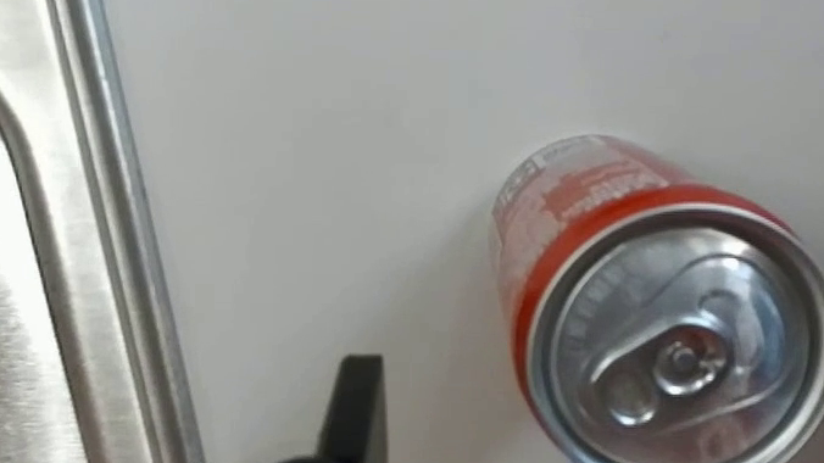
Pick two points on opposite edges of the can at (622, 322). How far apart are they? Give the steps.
Real size: about 5.4 cm
Edge pixels: (512, 347), (822, 278)
Size in the image = sqrt((822 - 512)^2 + (347 - 278)^2) = 318 px
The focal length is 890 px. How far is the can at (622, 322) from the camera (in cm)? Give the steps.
Distance from the camera = focal length * real size / size in the image = 890 * 5.4 / 318 = 15.1 cm
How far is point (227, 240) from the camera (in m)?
0.26
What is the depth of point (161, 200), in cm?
25.4
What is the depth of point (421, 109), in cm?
24.6
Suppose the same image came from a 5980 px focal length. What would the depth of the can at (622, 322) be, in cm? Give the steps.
Distance from the camera = focal length * real size / size in the image = 5980 * 5.4 / 318 = 101.5 cm
